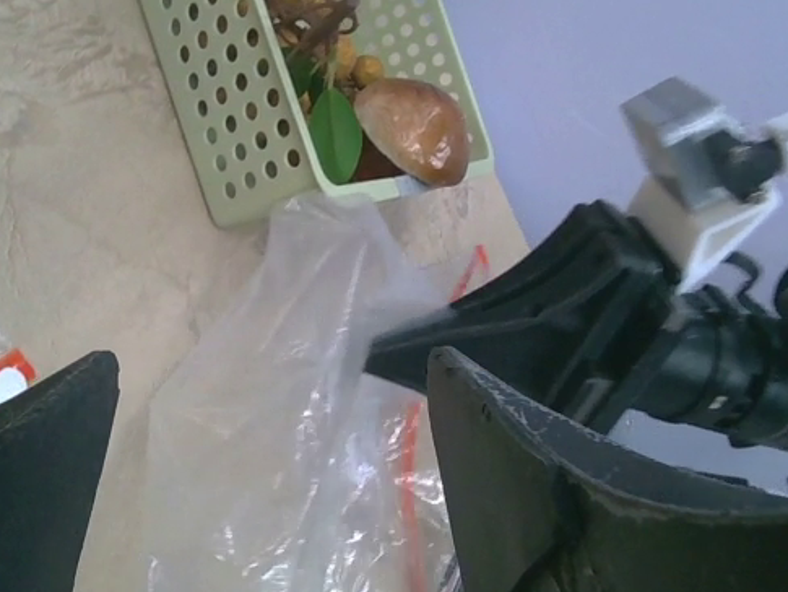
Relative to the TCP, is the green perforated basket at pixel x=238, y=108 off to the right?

No

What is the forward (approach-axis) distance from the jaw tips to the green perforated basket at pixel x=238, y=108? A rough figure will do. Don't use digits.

Eighteen centimetres

